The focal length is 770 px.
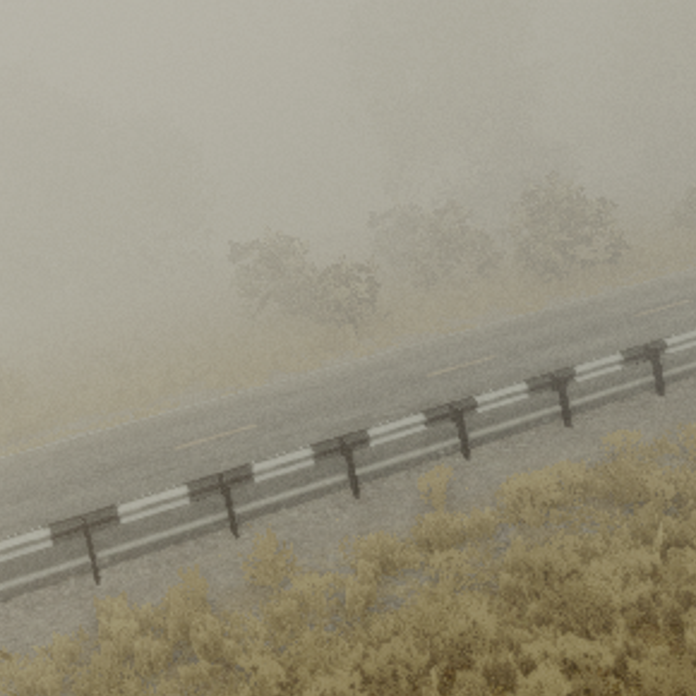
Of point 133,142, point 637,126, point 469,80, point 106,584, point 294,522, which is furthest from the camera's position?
point 637,126

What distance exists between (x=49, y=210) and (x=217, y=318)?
19.9 m

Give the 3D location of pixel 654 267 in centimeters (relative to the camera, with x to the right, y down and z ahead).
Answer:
(1010, -288, 2809)

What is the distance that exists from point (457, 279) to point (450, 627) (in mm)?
24481

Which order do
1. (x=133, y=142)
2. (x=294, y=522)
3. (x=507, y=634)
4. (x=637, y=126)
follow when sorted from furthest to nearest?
(x=637, y=126) → (x=133, y=142) → (x=294, y=522) → (x=507, y=634)

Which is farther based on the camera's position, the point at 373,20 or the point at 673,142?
the point at 673,142

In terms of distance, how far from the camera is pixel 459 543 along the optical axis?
1033 centimetres

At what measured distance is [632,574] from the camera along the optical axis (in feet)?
28.4

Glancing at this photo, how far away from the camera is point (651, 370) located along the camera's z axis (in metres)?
15.8

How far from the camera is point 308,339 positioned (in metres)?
24.2

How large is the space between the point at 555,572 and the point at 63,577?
255 inches

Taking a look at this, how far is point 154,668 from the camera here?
828cm

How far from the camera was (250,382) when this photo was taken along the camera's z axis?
67.6 feet

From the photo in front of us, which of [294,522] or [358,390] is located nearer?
[294,522]

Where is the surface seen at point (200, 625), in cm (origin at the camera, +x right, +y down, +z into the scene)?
(-166, 300, 849)

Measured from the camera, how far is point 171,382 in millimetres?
21988

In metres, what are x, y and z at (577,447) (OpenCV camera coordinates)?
(3.45, 1.49, 12.97)

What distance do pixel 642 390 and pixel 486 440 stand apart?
11.0 ft

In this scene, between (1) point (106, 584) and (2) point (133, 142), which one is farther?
(2) point (133, 142)

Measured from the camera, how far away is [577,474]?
10.8 meters
